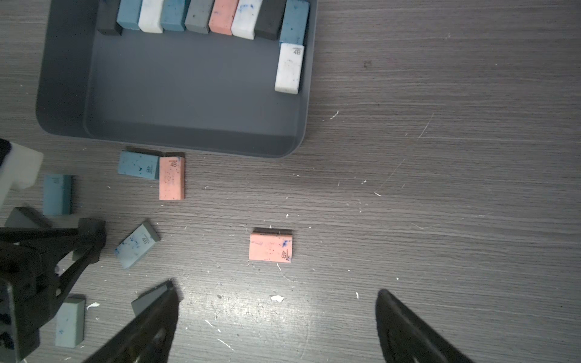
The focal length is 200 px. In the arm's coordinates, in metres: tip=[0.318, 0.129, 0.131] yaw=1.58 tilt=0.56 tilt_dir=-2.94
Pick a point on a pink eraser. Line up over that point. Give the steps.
Pink eraser: at (270, 247)
Where the gripper would land: (297, 244)
Gap right in the image ≈ -0.027 m
Gap up in the image ≈ -0.001 m
Image right, in the arm's axes = (cos(yaw), sin(yaw)) = (cos(1.58), sin(1.58)) = (-0.009, 1.000)
Image up, in the arm's axes = (-sin(yaw), cos(yaw)) = (-1.000, -0.009)
Move = gap right × image right + gap up × image up = -0.027 × (-0.009, 1.000) + (-0.001) × (-1.000, -0.009) = (0.001, -0.027) m
Goal = tip + move = (0.318, 0.129) + (0.001, -0.027) = (0.319, 0.102) m
Distance to move = √(0.001² + (-0.027)²) = 0.027 m
Lined up to begin with (within 0.02 m)? 0.027 ≥ 0.02, so no
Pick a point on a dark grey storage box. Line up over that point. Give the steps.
Dark grey storage box: at (188, 94)
Where the gripper would land: (297, 244)
Gap right in the image ≈ -0.124 m
Gap up in the image ≈ 0.155 m
Image right, in the arm's axes = (cos(yaw), sin(yaw)) = (cos(1.58), sin(1.58)) = (-0.009, 1.000)
Image up, in the arm's axes = (-sin(yaw), cos(yaw)) = (-1.000, -0.009)
Move = gap right × image right + gap up × image up = -0.124 × (-0.009, 1.000) + 0.155 × (-1.000, -0.009) = (-0.154, -0.125) m
Goal = tip + move = (0.318, 0.129) + (-0.154, -0.125) = (0.164, 0.004) m
Distance to move = √((-0.154)² + (-0.125)²) = 0.198 m
Lined up to begin with (within 0.02 m)? 0.198 ≥ 0.02, so no
